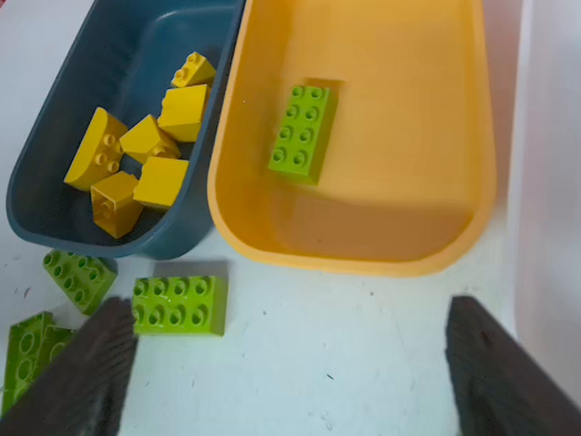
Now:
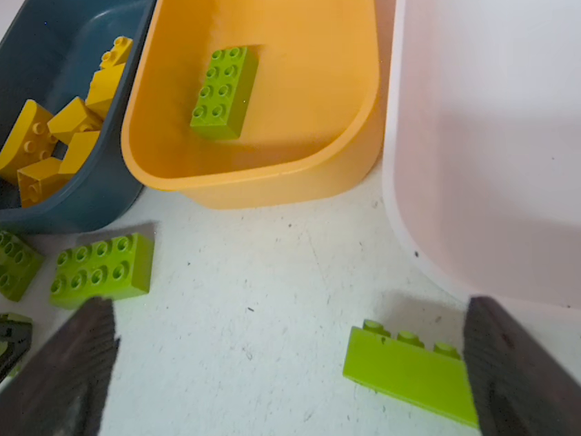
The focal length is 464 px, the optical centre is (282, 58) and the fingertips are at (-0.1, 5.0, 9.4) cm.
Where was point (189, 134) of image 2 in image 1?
[265, 174]
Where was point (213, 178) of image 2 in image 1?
[309, 260]
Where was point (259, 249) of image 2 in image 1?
[339, 312]
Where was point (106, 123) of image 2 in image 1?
[189, 164]
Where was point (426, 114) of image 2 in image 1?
[530, 204]
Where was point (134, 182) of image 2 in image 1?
[218, 231]
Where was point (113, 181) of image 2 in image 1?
[191, 217]
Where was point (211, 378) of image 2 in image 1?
out of view
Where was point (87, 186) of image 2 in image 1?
[170, 230]
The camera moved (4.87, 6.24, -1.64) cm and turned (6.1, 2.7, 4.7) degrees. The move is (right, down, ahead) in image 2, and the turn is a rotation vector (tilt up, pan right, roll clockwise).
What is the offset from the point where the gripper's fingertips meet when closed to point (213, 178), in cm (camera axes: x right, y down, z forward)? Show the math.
Match in image 1: (309, 260)
Lens distortion: small
Corrected for the turn = (309, 260) rotated by (-6.1, -2.7, -4.7) degrees = (307, 319)
Disparity in y = 319 - 178 = 141 px
Pixels from centre = 319 - 58 = 261 px
Depth = (focal length * move down - pixels from centre * move ahead) / disparity = (464 * 6.24 - 261 * (-1.64)) / 141 = (2895.36 - (-428.04)) / 141 = 3323.4 / 141 = 23.6 cm
Right of the camera ≈ -3.5 cm
Down from the camera ≈ 5.7 cm
Offset = (right, down, depth) - fingertips = (-3.5, 5.7, 23.6) - (-0.1, 5.0, 9.4) = (-3.4, 0.7, 14.2) cm
Would closing now pinch that exact spot? no
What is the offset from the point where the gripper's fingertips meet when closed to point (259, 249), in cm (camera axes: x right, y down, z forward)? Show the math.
Match in image 1: (339, 312)
Lens distortion: small
Corrected for the turn = (339, 312) rotated by (-6.1, -2.7, -4.7) degrees = (344, 373)
Disparity in y = 373 - 249 = 124 px
Pixels from centre = 373 - 58 = 315 px
Depth = (focal length * move down - pixels from centre * move ahead) / disparity = (464 * 6.24 - 315 * (-1.64)) / 124 = (2895.36 - (-516.6)) / 124 = 3411.96 / 124 = 27.5 cm
Right of the camera ≈ -1.3 cm
Down from the camera ≈ 10.6 cm
Offset = (right, down, depth) - fingertips = (-1.3, 10.6, 27.5) - (-0.1, 5.0, 9.4) = (-1.2, 5.6, 18.1) cm
Would closing now pinch that exact spot? no
